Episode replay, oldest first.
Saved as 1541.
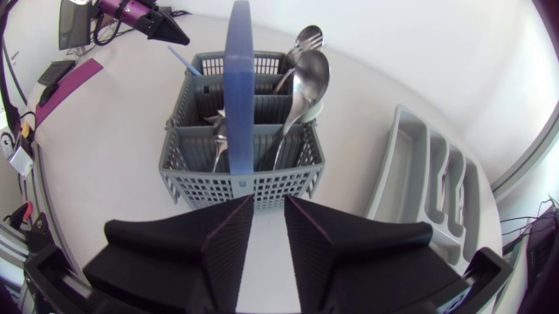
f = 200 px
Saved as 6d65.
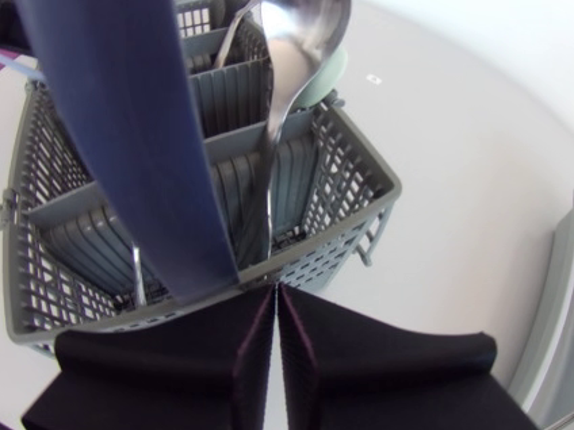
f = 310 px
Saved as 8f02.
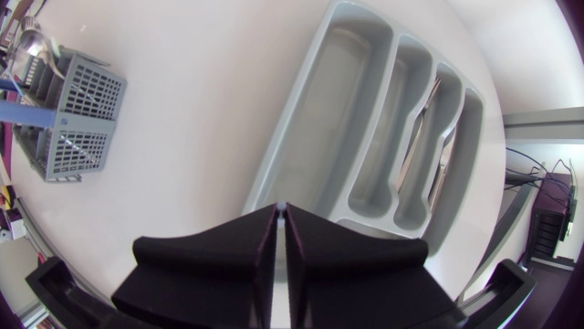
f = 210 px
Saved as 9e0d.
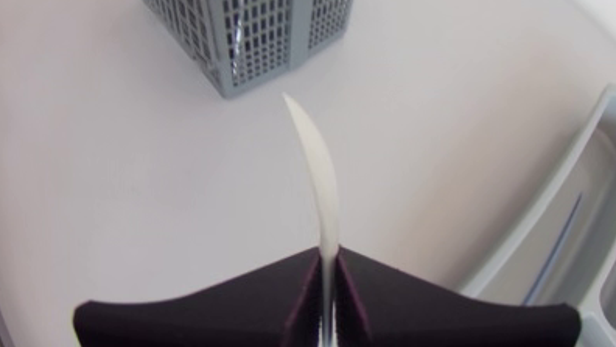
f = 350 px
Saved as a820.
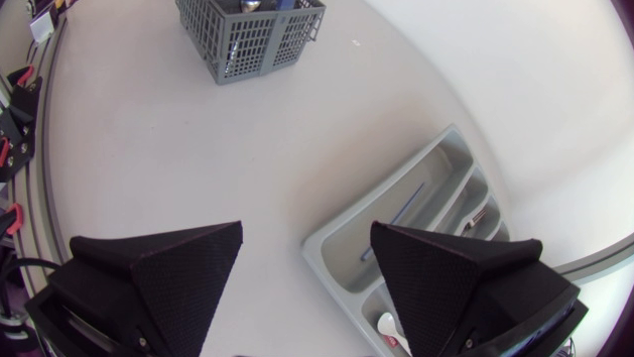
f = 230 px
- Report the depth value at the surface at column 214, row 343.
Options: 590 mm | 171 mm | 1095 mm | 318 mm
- 171 mm
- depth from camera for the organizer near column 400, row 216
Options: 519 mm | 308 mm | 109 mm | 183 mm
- 308 mm
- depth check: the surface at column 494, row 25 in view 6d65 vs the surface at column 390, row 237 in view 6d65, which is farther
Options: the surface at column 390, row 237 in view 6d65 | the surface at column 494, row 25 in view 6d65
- the surface at column 494, row 25 in view 6d65
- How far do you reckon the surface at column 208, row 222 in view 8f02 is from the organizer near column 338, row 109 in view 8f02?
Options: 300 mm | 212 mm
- 212 mm
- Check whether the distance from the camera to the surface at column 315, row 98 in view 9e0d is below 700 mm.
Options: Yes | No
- Yes
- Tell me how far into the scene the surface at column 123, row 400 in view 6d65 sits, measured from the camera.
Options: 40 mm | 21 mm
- 40 mm
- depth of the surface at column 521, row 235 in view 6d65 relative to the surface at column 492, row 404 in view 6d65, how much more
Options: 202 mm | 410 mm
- 202 mm
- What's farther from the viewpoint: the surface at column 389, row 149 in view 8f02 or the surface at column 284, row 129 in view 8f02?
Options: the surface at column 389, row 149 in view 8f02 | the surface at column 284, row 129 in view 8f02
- the surface at column 389, row 149 in view 8f02
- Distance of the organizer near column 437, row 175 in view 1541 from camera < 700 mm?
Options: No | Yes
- Yes
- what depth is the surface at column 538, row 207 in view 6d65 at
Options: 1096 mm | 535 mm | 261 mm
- 261 mm
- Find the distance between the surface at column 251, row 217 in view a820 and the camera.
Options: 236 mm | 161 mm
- 236 mm
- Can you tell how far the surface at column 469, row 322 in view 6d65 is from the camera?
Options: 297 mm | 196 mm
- 196 mm
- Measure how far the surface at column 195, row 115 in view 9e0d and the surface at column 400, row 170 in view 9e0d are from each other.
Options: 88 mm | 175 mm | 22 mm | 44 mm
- 175 mm
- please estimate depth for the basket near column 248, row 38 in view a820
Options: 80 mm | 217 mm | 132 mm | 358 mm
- 217 mm
